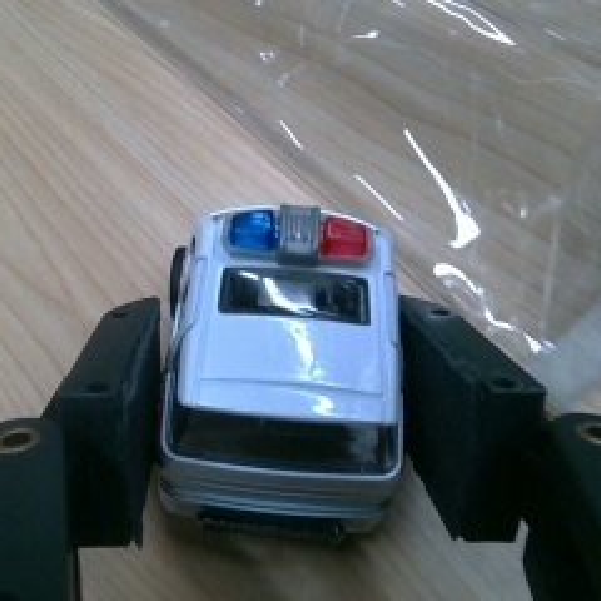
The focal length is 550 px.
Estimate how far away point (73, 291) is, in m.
0.125
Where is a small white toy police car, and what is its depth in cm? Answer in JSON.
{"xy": [279, 404], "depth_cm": 7.0}
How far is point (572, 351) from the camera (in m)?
0.117
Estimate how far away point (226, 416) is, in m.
0.071
